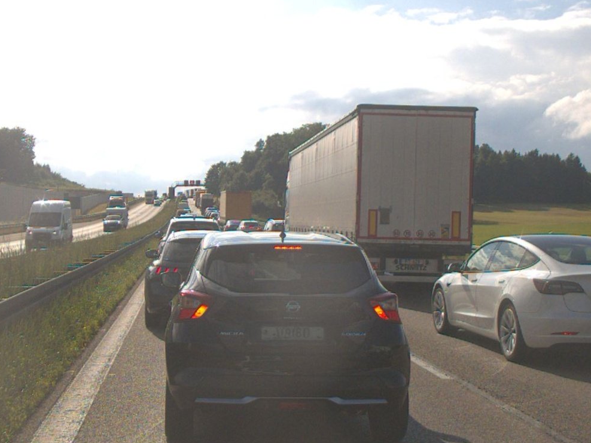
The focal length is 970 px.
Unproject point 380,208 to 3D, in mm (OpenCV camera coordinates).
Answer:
(1816, -268, 21011)

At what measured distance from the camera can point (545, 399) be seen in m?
8.91

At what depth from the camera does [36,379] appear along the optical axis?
28.6 ft

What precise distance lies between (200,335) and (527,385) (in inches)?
165

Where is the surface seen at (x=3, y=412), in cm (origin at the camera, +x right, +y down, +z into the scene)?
(-223, 140, 723)

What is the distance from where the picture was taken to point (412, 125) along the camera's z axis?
69.7 feet

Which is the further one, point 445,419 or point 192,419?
point 445,419

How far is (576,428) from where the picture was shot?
303 inches

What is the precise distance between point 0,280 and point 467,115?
1252 cm

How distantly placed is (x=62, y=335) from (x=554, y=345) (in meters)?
5.48

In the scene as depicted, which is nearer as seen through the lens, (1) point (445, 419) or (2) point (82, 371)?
(1) point (445, 419)

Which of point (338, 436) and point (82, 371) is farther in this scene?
point (82, 371)

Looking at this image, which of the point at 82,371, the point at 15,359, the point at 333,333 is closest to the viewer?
the point at 333,333

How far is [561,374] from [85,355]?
5322 mm

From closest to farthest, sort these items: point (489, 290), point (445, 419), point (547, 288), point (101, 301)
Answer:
point (445, 419)
point (547, 288)
point (489, 290)
point (101, 301)

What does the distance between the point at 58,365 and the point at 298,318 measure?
169 inches

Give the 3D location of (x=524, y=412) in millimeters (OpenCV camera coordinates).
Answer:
(1903, 1519, 8264)

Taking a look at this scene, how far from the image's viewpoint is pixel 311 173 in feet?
95.5

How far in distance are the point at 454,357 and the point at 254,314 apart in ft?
18.3

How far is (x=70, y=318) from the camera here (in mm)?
12284

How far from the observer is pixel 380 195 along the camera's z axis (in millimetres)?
21169

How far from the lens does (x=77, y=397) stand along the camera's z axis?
8.36m

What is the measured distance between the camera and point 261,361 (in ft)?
21.2
